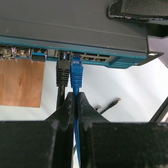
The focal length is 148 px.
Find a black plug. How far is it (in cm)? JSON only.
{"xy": [62, 72], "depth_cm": 13.8}
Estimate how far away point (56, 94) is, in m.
0.42
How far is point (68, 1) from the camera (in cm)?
14.0
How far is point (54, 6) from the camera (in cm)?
13.5
